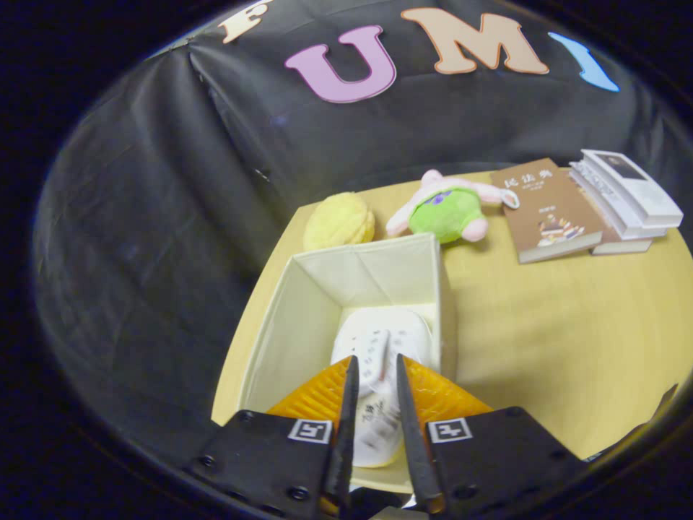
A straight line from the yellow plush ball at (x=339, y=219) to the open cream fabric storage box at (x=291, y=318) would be 24.6 cm long.
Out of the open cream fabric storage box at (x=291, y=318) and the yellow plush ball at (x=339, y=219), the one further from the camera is the yellow plush ball.
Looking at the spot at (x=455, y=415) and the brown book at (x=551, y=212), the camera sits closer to the spot at (x=455, y=415).
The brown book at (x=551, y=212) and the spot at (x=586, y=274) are 14.1 cm apart.
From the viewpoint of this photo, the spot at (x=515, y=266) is 31.9 cm away.
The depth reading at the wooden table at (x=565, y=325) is 21.6 cm.
